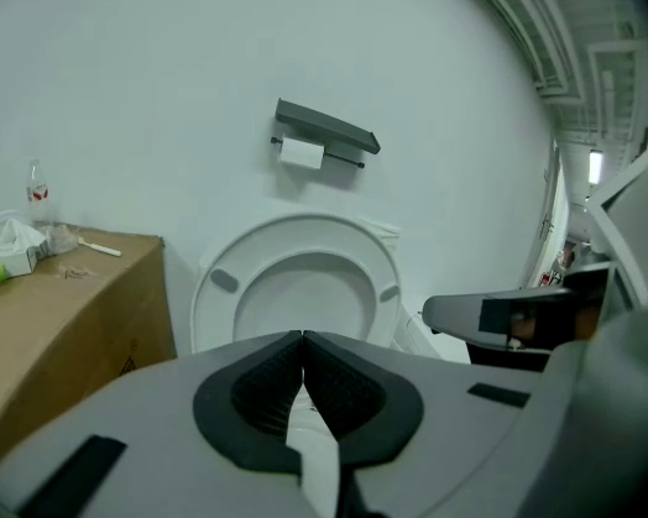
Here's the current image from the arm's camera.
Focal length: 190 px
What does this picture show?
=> A gripper's closed jaws face a raised white toilet seat below a wall-mounted paper roll, with a cardboard box holding tissues, a bottle and a brush-like item to the left.
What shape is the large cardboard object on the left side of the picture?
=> It is box-shaped, with a flat top and straight edges.
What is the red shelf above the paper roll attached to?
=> The shelf is dark grey, not red, and it is attached to the white wall.
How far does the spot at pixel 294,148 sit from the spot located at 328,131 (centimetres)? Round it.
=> The 3D distance between the spot located at 328,131 and the spot at pixel 294,148 comes to 9 cm.
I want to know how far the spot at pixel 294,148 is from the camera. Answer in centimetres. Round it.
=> The depth of the spot at pixel 294,148 is 40 cm.
